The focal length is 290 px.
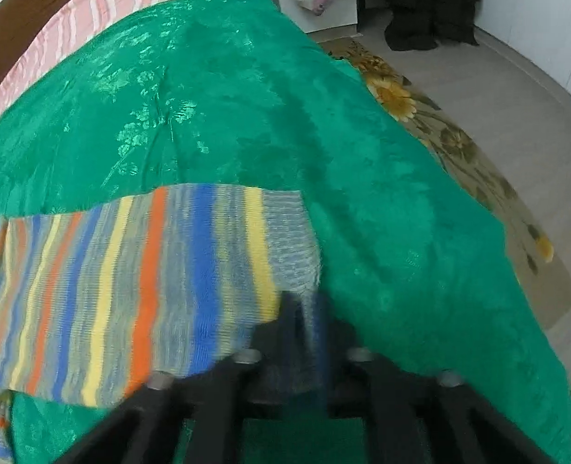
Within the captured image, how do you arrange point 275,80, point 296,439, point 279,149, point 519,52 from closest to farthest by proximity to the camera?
point 296,439 → point 279,149 → point 275,80 → point 519,52

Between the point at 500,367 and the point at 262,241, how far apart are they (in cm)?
14.8

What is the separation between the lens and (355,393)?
68 mm

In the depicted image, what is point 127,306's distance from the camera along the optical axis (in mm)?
125

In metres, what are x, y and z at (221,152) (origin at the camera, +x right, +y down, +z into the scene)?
(-0.047, -0.057, 0.201)

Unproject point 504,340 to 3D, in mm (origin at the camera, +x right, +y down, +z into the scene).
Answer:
(121, 62, 119)

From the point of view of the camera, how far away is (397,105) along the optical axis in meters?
0.97

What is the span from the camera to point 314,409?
10.3cm

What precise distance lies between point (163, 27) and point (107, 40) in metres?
0.24

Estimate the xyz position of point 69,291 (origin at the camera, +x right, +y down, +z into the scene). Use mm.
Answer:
(-128, 36, 133)

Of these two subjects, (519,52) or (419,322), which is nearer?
(419,322)

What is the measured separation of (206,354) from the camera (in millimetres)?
110

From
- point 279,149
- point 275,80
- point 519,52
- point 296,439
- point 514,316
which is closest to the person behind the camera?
point 296,439

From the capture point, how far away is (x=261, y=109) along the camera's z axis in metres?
0.23

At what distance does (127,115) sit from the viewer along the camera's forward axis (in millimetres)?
250

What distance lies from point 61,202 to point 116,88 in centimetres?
18.4

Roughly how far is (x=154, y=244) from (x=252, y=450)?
0.11 meters

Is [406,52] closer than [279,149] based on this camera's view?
No

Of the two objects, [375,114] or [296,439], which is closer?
[296,439]

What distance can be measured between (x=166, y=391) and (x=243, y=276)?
72mm

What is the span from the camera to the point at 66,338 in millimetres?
115

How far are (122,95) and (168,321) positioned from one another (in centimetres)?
29.2

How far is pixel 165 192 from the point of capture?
164mm
